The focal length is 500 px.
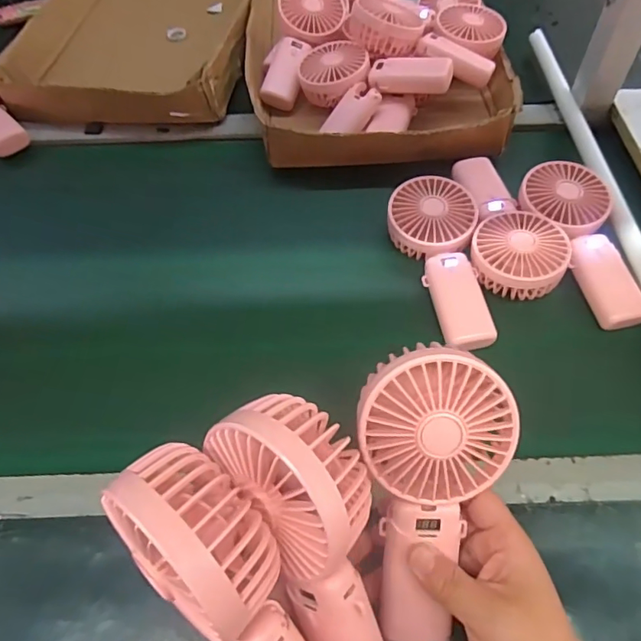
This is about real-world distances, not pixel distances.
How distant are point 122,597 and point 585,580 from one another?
12.33 inches

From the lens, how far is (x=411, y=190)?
19.70 inches

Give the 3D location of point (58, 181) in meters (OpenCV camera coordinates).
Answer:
(-0.323, -0.174, 0.622)

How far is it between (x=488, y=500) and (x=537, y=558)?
0.126 ft

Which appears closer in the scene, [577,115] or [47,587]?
[47,587]

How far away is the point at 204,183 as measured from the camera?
721 mm

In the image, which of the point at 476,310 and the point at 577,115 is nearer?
the point at 476,310

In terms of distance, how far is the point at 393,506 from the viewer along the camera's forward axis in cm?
30.8

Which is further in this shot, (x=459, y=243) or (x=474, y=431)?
(x=459, y=243)

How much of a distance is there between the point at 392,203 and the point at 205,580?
0.382 m

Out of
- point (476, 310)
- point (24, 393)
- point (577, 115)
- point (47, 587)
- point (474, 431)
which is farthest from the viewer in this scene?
point (24, 393)

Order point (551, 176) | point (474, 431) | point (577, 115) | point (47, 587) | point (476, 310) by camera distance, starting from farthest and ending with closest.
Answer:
point (577, 115)
point (551, 176)
point (476, 310)
point (47, 587)
point (474, 431)

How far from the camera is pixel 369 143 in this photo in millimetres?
527

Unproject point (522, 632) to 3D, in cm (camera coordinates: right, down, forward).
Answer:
(10.6, 16.2, 27.3)

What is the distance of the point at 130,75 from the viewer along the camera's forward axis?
0.695m

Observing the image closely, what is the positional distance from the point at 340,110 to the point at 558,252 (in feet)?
0.949

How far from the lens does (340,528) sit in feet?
0.771

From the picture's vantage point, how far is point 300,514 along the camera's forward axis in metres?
0.237

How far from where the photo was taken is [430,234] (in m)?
0.475

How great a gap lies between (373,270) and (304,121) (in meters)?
0.294

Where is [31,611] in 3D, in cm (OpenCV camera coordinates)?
(-19.0, 19.0, 35.6)

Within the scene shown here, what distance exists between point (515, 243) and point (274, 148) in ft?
0.906

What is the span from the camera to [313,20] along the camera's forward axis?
2.002 ft
